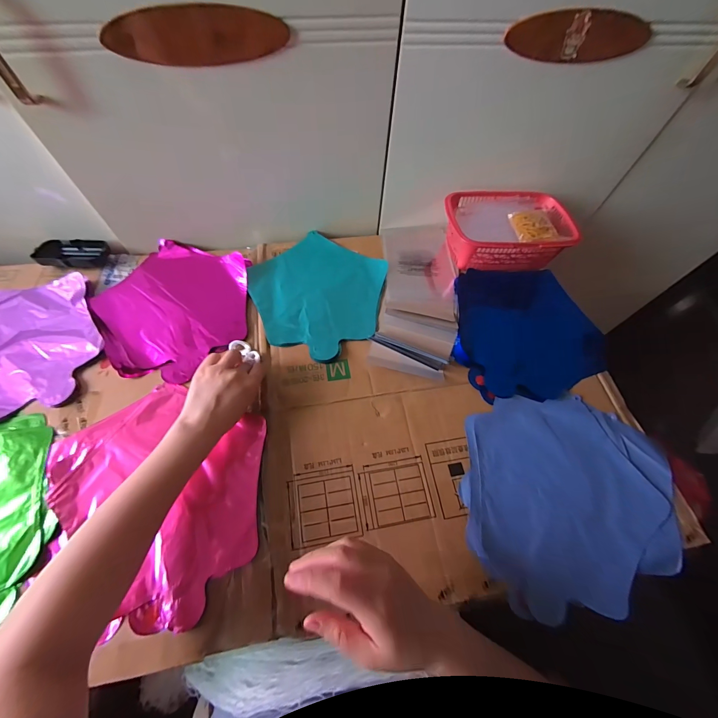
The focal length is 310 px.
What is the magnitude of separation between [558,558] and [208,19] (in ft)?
2.375

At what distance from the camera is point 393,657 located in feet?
0.744

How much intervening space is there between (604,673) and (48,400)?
184.2 cm

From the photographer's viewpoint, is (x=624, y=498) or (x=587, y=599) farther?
(x=624, y=498)

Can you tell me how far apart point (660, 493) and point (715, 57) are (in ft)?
1.975

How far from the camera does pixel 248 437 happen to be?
1.365ft

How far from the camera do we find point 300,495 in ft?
1.262

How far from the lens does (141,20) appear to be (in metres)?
0.332

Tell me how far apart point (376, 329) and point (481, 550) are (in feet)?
1.048

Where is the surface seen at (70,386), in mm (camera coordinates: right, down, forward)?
(-394, 38, 430)

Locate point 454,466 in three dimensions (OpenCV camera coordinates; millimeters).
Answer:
(124, 140, 411)

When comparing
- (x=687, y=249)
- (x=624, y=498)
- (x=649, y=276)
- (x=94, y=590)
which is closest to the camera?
(x=94, y=590)

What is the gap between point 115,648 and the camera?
12.44 inches

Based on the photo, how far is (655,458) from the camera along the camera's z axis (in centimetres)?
43.3

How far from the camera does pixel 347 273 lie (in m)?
0.550

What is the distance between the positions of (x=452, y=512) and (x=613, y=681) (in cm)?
144.8

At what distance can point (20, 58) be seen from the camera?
333 millimetres

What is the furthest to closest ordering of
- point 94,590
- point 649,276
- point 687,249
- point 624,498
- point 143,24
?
1. point 649,276
2. point 687,249
3. point 624,498
4. point 143,24
5. point 94,590

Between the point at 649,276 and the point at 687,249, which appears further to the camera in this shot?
the point at 649,276

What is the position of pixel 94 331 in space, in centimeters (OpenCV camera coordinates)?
(-39.0, -4.1, 46.4)

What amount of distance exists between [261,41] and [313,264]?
0.281 m

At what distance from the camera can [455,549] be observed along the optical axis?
372 mm

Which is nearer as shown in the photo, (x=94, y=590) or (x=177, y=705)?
(x=94, y=590)
